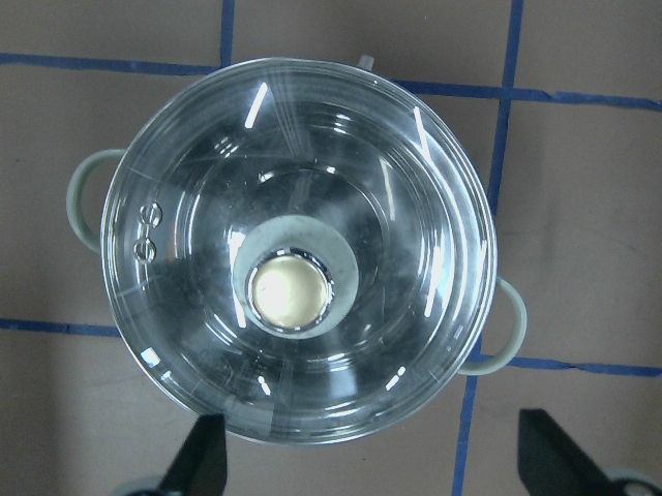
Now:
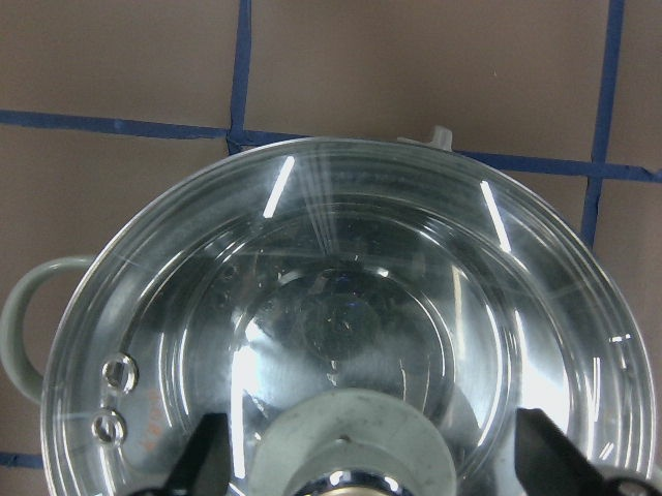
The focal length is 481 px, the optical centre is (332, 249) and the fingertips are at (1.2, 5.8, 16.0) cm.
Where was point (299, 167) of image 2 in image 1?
[268, 80]
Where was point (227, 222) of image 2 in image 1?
[215, 124]
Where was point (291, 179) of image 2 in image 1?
[261, 89]
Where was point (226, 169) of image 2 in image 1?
[212, 81]
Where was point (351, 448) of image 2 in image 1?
[291, 242]
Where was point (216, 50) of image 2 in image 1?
[207, 4]
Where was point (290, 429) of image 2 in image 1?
[255, 238]
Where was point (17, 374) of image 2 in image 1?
[79, 230]
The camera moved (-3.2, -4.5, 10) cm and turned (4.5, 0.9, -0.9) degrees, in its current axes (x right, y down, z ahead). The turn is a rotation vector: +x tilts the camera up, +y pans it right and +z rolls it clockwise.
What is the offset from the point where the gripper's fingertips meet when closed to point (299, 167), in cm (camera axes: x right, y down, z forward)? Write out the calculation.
Match in image 1: (268, 80)
Lens distortion: small
Without the rotation = (268, 80) rotated by (-4.5, -0.9, 0.9) degrees = (264, 120)
Shift in y = 120 - 167 = -47 px
Pixels from centre = 120 - 249 = -129 px
Depth = (focal length · move down - pixels from centre · move ahead) / shift = (481 · (-4.5) - (-129) · 10) / (-47) = (-2164.5 - (-1290)) / (-47) = -874.5 / (-47) = 18.6 cm
Right of the camera = (x - centre x) · depth / focal length = (299 - 332) · 18.6 / 481 = -1.3 cm
Down from the camera = (y - centre y) · depth / focal length = (167 - 249) · 18.6 / 481 = -3.2 cm
From the fingertips = (right, down, depth) - fingertips = (-1.3, -3.2, 18.6) - (1.2, 5.8, 16.0) = (-2.5, -9.0, 2.6) cm
Would the fingertips close on that exact spot? no
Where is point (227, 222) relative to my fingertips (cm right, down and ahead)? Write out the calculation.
Match in image 1: (215, 124)
Lens distortion: small
Without the rotation = (215, 124) rotated by (-4.5, -0.9, 0.9) degrees = (211, 161)
Shift in y = 161 - 222 = -61 px
Pixels from centre = 161 - 249 = -88 px
Depth = (focal length · move down - pixels from centre · move ahead) / shift = (481 · (-4.5) - (-88) · 10) / (-61) = (-2164.5 - (-880)) / (-61) = -1284.5 / (-61) = 21.1 cm
Right of the camera = (x - centre x) · depth / focal length = (227 - 332) · 21.1 / 481 = -4.6 cm
Down from the camera = (y - centre y) · depth / focal length = (222 - 249) · 21.1 / 481 = -1.2 cm
From the fingertips = (right, down, depth) - fingertips = (-4.6, -1.2, 21.1) - (1.2, 5.8, 16.0) = (-5.8, -7.0, 5.1) cm
Would the fingertips close on that exact spot? no
